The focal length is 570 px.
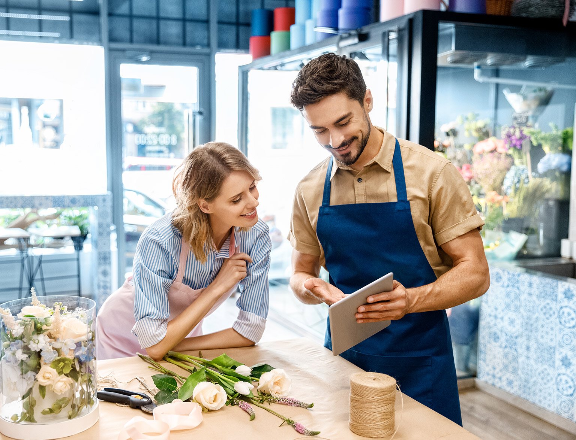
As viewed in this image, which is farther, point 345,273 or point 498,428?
point 498,428

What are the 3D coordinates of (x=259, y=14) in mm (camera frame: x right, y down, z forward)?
(-242, -1758, 4910)

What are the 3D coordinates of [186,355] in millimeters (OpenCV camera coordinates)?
(-307, 412, 1746)

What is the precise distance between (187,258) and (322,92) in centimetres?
71

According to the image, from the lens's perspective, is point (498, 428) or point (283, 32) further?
point (283, 32)

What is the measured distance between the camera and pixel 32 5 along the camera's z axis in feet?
16.4

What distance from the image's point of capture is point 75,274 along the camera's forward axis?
5.30 metres

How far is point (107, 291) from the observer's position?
16.0 ft

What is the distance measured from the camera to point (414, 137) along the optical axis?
290 cm

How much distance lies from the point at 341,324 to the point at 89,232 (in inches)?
174

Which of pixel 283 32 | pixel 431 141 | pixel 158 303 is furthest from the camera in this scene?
pixel 283 32

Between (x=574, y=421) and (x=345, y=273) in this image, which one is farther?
(x=574, y=421)

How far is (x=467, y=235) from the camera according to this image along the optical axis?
5.57 feet

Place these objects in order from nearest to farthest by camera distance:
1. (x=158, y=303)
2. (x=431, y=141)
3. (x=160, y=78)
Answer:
(x=158, y=303)
(x=431, y=141)
(x=160, y=78)

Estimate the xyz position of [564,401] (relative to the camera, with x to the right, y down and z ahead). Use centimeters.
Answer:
(144, 95, 299)

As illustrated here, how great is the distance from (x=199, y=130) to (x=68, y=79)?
1288 millimetres

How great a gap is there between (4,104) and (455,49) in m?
3.97

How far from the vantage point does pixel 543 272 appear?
10.8 feet

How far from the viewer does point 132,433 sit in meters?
1.20

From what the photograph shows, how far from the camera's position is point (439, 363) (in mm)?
1784

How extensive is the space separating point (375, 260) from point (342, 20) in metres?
2.11

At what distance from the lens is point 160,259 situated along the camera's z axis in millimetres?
1824

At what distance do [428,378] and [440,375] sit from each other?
0.15ft
